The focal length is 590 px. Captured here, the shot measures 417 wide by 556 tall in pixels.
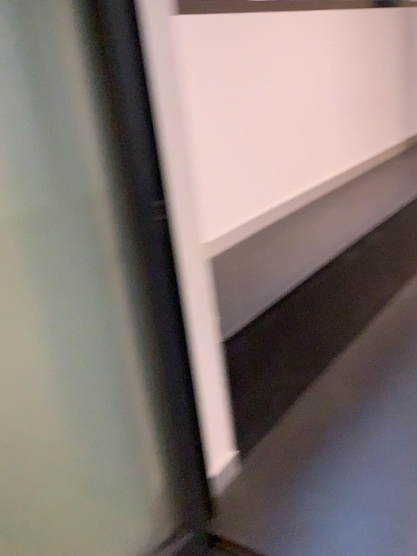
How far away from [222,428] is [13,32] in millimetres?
1435

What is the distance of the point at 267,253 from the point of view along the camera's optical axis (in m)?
2.67

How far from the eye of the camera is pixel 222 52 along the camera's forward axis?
2.83 meters

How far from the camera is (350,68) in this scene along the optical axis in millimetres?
4009

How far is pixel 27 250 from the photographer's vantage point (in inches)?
53.6

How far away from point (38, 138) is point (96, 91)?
17 centimetres

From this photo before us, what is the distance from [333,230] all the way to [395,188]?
35.5 inches

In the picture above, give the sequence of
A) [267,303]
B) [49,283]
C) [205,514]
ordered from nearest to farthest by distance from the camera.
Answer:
[49,283] < [205,514] < [267,303]

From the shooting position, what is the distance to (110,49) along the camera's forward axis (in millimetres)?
1395

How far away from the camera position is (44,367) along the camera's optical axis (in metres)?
1.44

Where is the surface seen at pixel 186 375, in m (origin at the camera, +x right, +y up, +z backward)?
(-0.07, -0.32, -1.94)

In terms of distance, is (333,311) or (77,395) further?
(333,311)

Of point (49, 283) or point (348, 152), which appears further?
point (348, 152)

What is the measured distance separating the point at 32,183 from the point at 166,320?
61 cm

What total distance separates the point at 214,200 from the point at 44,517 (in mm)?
1766

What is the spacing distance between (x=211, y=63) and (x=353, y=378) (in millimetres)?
1585

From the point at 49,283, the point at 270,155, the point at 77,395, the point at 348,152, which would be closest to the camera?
the point at 49,283

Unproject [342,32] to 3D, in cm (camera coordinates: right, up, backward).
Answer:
(90, 164, -387)

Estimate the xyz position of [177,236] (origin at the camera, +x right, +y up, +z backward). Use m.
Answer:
(-0.14, 0.19, -2.65)

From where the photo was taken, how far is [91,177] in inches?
55.6

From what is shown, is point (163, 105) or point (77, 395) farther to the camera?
point (163, 105)

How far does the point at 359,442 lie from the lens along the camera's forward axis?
214 centimetres

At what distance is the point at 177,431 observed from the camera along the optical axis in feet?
5.87
